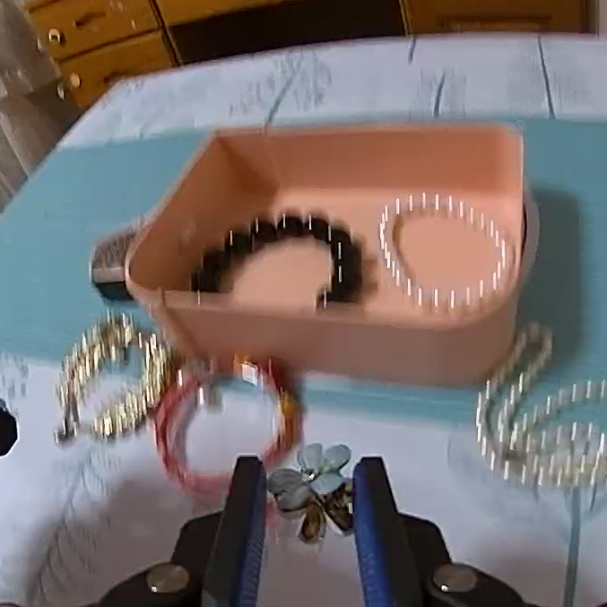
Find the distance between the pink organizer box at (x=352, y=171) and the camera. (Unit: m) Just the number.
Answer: 0.298
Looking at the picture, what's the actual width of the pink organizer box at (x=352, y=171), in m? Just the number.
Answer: 0.189
